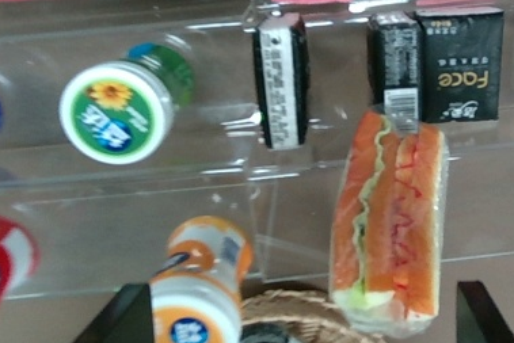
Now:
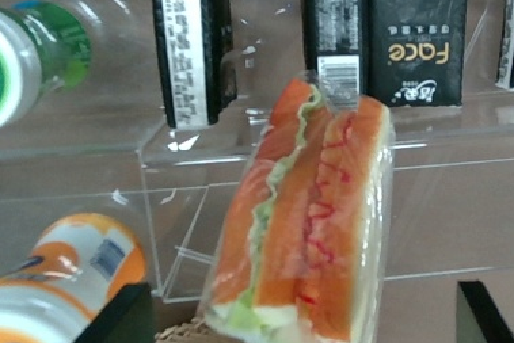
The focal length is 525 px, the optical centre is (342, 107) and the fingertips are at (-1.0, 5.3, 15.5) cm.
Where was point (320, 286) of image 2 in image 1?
[409, 276]
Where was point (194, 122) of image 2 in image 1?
[287, 143]
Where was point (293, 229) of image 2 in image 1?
[385, 235]
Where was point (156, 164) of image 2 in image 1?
[258, 177]
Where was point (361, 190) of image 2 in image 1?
[430, 203]
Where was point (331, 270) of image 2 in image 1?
[416, 265]
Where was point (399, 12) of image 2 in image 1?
[447, 48]
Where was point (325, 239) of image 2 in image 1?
[409, 242]
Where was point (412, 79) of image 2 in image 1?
[458, 100]
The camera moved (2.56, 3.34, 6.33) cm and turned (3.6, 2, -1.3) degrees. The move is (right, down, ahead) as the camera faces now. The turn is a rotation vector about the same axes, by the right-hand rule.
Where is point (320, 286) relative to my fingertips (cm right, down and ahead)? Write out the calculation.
Match in image 1: (409, 276)
Lens distortion: small
Without the rotation = (409, 276) rotated by (-3.6, -2, 1.3) degrees = (387, 314)
Shift in x = 387 − 320 = 67 px
Pixels from centre = 387 − 342 = 45 px
Depth = (focal length × move right − pixels from centre × move ahead) ÷ shift = (525 × 2.56 − 45 × 6.33) ÷ 67 = (1344 − 284.85) ÷ 67 = 1059.15 ÷ 67 = 15.8 cm
Right of the camera = (x − centre x) × depth ÷ focal length = (320 − 342) × 15.8 ÷ 525 = -0.7 cm
Down from the camera = (y − centre y) × depth ÷ focal length = (286 − 107) × 15.8 ÷ 525 = 5.4 cm
Offset = (right, down, depth) − fingertips = (-0.7, 5.4, 15.8) − (-1.0, 5.3, 15.5) = (0.3, 0.1, 0.3) cm
If I closed now, would that point be between the fingertips? yes
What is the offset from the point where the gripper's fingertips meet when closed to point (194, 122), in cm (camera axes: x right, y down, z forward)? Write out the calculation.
Match in image 1: (287, 143)
Lens distortion: small
Without the rotation = (287, 143) rotated by (-3.6, -2, 1.3) degrees = (267, 175)
Shift in x = 267 − 194 = 73 px
Pixels from centre = 267 − 342 = -75 px
Depth = (focal length × move right − pixels from centre × move ahead) ÷ shift = (525 × 2.56 − (-75) × 6.33) ÷ 73 = (1344 − (-474.75)) ÷ 73 = 1818.75 ÷ 73 = 24.9 cm
Right of the camera = (x − centre x) × depth ÷ focal length = (194 − 342) × 24.9 ÷ 525 = -7.0 cm
Down from the camera = (y − centre y) × depth ÷ focal length = (122 − 107) × 24.9 ÷ 525 = 0.7 cm
Offset = (right, down, depth) − fingertips = (-7.0, 0.7, 24.9) − (-1.0, 5.3, 15.5) = (-6.0, -4.6, 9.4) cm
If I closed now, would that point be between the fingertips? no
